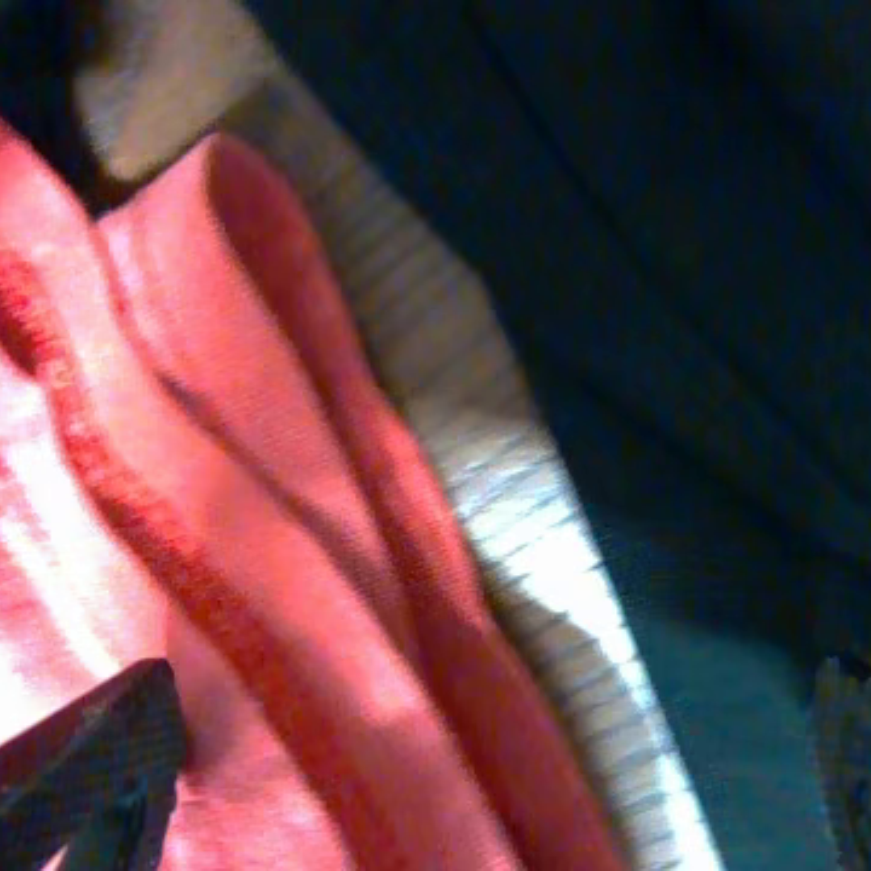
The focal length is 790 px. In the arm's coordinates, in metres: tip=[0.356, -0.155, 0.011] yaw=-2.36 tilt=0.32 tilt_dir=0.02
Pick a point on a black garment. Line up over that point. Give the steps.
Black garment: at (860, 231)
Going straight down, the gripper lands at: (519, 649)
Gap right in the image ≈ 0.039 m
Gap up in the image ≈ 0.057 m
Image right, in the arm's axes = (cos(yaw), sin(yaw)) = (cos(-2.36), sin(-2.36)) = (-0.710, -0.704)
Image up, in the arm's axes = (-sin(yaw), cos(yaw)) = (0.704, -0.710)
Move = gap right · image right + gap up · image up = 0.039 · (-0.710, -0.704) + 0.057 · (0.704, -0.710) = (0.012, -0.068) m
New position = tip + move = (0.356, -0.155) + (0.012, -0.068) = (0.368, -0.223) m
Length of the move = √(0.012² + (-0.068)²) = 0.069 m
Already lined up (within 0.02 m)? 0.069 ≥ 0.02, so no
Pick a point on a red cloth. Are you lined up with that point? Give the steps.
Red cloth: at (73, 468)
Going straight down, the gripper lands at: (519, 649)
Gap right in the image ≈ -0.055 m
Gap up in the image ≈ 0.027 m
Image right, in the arm's axes = (cos(yaw), sin(yaw)) = (cos(-2.36), sin(-2.36)) = (-0.710, -0.704)
Image up, in the arm's axes = (-sin(yaw), cos(yaw)) = (0.704, -0.710)
Move = gap right · image right + gap up · image up = -0.055 · (-0.710, -0.704) + 0.027 · (0.704, -0.710) = (0.058, 0.020) m
New position = tip + move = (0.356, -0.155) + (0.058, 0.020) = (0.414, -0.135) m
Length of the move = √(0.058² + 0.020²) = 0.061 m
Lined up (within 0.02 m)? 0.061 ≥ 0.02, so no
